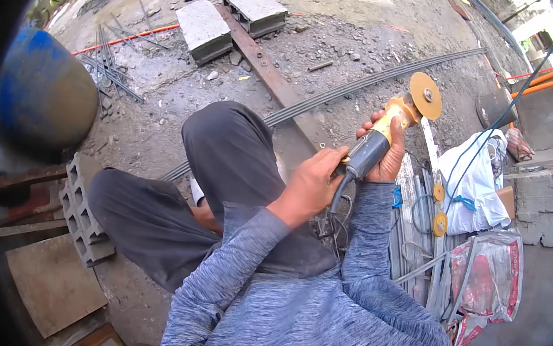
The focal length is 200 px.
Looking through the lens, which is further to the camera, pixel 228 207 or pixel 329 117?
pixel 329 117

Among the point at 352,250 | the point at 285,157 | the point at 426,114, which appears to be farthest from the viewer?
the point at 285,157

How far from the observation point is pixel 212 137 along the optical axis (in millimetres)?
288

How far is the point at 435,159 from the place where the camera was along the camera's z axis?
695 mm

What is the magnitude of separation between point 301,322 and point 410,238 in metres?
0.718

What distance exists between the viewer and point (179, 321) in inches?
8.21

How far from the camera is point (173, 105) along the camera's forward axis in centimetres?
79.6

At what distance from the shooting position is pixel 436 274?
57.3 cm

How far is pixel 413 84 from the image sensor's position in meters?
0.299

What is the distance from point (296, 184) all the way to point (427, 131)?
805mm

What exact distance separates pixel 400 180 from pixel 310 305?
0.679m

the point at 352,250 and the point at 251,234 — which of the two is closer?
the point at 251,234

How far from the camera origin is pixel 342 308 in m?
0.232

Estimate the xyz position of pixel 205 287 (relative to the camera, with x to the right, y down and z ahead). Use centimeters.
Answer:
(-11.1, 17.4, 26.2)

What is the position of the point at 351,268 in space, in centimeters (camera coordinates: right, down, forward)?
(15.3, 19.8, 36.7)

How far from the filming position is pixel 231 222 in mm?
355

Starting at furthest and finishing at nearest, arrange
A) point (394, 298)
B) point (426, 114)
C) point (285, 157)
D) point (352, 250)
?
point (285, 157) > point (352, 250) > point (426, 114) > point (394, 298)

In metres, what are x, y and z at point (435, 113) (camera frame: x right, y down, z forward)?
(0.318, -0.123, 0.305)

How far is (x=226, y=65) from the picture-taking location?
0.823 m

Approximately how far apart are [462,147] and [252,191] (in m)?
0.966

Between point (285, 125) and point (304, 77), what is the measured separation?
256 mm

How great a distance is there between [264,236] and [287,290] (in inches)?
4.69

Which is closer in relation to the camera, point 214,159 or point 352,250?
point 214,159
